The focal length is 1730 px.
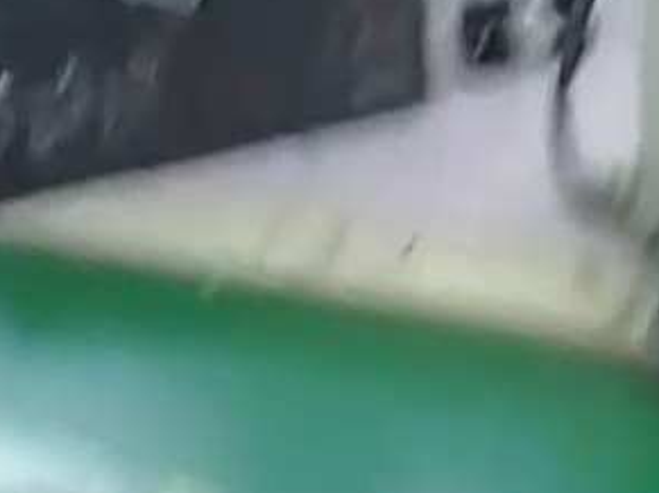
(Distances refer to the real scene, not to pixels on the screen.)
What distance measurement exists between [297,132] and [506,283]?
0.531 ft

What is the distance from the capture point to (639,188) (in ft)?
2.102

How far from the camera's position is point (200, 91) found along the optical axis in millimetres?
804

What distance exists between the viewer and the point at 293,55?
815mm

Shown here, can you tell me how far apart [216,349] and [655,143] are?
224 millimetres

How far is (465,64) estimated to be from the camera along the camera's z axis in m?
0.896

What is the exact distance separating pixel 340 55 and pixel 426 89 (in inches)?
2.40

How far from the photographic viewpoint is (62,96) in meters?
0.786

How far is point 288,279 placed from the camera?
0.738 metres

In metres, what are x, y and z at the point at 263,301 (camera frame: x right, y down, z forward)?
(-0.028, 0.024, 0.742)

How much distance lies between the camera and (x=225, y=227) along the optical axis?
0.765 meters

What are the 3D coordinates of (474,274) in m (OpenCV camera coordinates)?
(0.059, 0.012, 0.720)

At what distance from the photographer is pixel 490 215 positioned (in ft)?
2.434

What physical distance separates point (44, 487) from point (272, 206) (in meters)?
0.190

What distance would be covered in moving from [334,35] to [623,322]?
0.222 metres

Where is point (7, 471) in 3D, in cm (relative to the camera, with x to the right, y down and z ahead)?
(-15.9, 11.1, 84.4)

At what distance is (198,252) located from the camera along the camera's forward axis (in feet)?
2.473

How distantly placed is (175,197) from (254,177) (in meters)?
0.038
